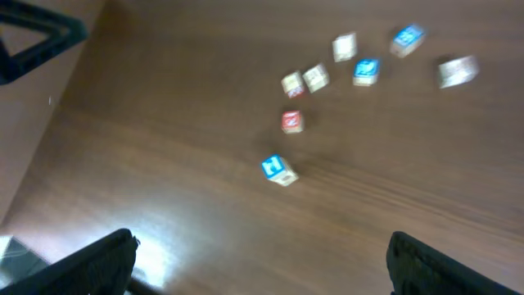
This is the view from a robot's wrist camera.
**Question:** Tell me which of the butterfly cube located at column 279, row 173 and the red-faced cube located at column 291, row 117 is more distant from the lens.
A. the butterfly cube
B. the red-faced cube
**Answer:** B

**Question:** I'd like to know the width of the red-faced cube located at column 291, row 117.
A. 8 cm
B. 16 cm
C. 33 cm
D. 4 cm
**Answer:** D

